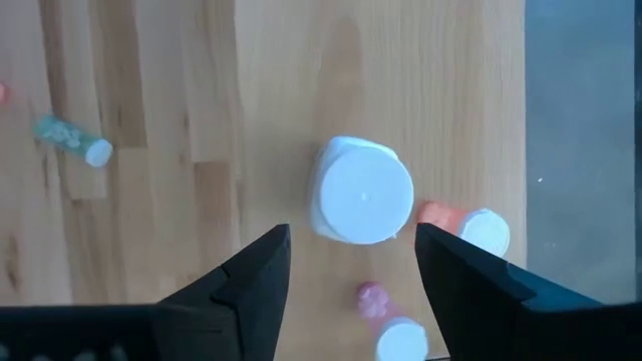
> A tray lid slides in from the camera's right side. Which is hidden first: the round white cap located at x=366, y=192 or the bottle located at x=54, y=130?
the round white cap
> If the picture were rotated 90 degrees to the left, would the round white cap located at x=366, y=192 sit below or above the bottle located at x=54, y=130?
above
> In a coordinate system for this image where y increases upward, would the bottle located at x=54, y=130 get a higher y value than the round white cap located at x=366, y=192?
yes
